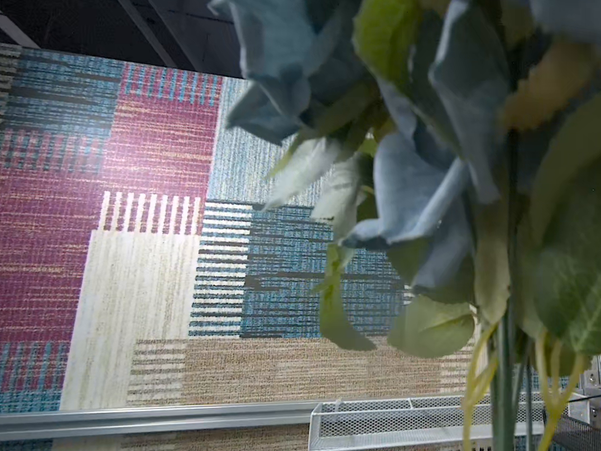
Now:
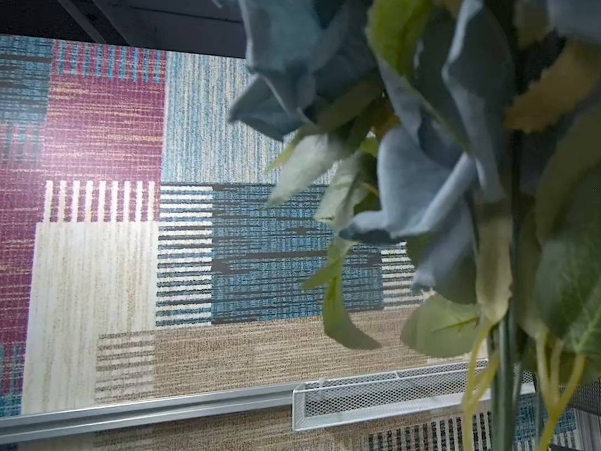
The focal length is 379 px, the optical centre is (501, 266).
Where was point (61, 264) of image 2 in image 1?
[109, 270]
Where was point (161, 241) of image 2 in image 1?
[201, 255]
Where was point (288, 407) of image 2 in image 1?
[304, 426]
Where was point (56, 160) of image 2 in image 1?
[115, 172]
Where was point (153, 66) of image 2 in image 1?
[209, 89]
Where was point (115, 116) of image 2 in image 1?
[171, 134]
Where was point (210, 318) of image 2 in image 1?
[238, 332]
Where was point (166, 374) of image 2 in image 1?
[193, 383]
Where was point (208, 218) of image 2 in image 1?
[245, 235]
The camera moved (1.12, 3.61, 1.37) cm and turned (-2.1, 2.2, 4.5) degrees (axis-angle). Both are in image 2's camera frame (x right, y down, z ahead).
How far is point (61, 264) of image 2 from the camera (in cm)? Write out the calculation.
In image 1: (109, 270)
Lens distortion: small
With the camera's turn undone = (109, 270) rotated by (2.1, -2.2, -4.5) degrees = (79, 289)
Shift in y = 289 − 264 = 25 px
Pixels from centre = 289 − 266 = 23 px
Depth = (focal length × move down − pixels from centre × move ahead) ÷ shift = (379 × 3.61 − 23 × 1.37) ÷ 25 = (1368.19 − 31.51) ÷ 25 = 1336.68 ÷ 25 = 53.5 cm
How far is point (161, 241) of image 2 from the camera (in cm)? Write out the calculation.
In image 1: (201, 255)
Lens distortion: small
With the camera's turn undone = (201, 255) rotated by (2.1, -2.2, -4.5) degrees = (176, 265)
Shift in y = 265 − 241 = 24 px
Pixels from centre = 265 − 266 = -1 px
Depth = (focal length × move down − pixels from centre × move ahead) ÷ shift = (379 × 3.61 − (-1) × 1.37) ÷ 24 = (1368.19 − (-1.37)) ÷ 24 = 1369.56 ÷ 24 = 57.1 cm
